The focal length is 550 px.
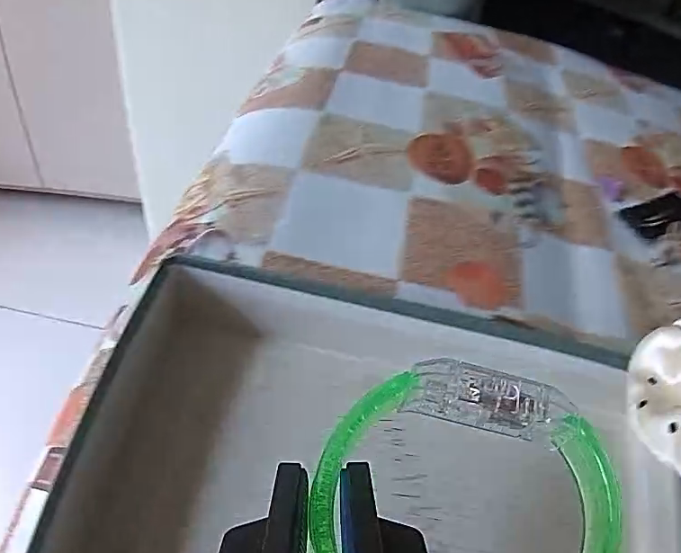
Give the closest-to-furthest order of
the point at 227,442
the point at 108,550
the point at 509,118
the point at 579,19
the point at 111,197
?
the point at 108,550, the point at 227,442, the point at 509,118, the point at 579,19, the point at 111,197

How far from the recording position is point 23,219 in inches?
41.16

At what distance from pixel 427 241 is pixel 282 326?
9.9cm

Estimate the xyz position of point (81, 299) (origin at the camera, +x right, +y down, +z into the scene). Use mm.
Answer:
(-470, 34, 932)

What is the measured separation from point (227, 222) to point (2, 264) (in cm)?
93.4

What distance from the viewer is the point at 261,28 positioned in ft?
1.952

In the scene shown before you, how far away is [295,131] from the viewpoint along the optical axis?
0.334 m

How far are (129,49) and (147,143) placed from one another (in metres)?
0.150

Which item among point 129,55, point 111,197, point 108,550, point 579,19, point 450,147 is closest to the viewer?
point 108,550

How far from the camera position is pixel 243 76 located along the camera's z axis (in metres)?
0.647

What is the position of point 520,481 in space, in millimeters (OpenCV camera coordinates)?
(68, 75, 190)

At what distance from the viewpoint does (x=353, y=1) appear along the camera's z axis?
0.519 metres

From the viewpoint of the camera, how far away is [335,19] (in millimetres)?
477

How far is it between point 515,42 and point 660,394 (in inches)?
18.23

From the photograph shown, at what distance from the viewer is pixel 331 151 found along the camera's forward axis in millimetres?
323

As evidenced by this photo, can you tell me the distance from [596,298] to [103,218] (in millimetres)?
1017

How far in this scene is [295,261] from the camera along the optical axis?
0.852 ft

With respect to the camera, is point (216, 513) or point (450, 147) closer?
point (216, 513)

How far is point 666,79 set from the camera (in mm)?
848

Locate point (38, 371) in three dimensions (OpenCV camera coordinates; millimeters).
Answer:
(-513, 151, 832)

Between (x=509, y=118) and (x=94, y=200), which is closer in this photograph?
(x=509, y=118)

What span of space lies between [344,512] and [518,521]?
10.8cm

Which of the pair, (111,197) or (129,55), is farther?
(111,197)
